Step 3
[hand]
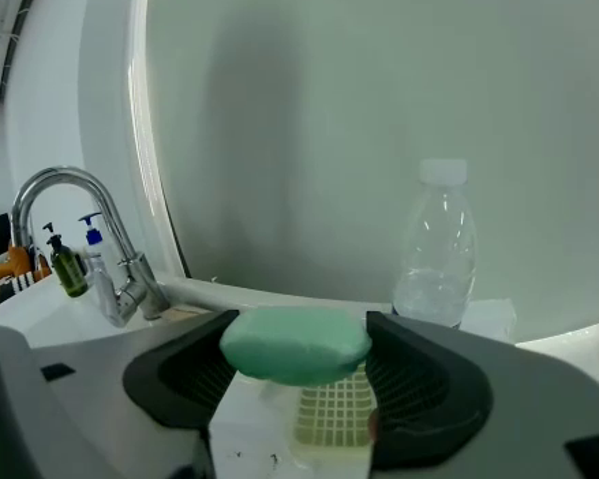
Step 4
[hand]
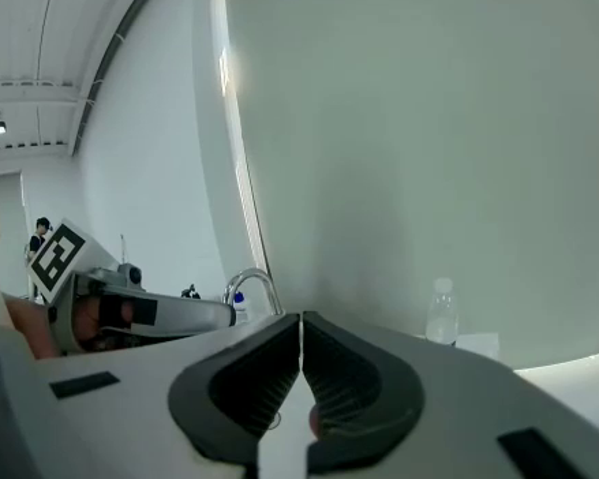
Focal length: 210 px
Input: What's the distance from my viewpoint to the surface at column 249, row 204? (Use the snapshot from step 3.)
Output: ~462 millimeters
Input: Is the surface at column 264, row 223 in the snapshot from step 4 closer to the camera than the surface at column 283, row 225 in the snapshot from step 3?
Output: no
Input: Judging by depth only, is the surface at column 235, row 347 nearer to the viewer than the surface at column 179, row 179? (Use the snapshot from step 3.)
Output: yes
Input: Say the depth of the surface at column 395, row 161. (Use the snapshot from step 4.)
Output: ~510 millimeters
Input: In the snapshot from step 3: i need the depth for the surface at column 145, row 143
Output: ~470 millimeters
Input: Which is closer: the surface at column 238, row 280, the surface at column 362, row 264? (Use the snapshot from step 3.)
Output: the surface at column 362, row 264
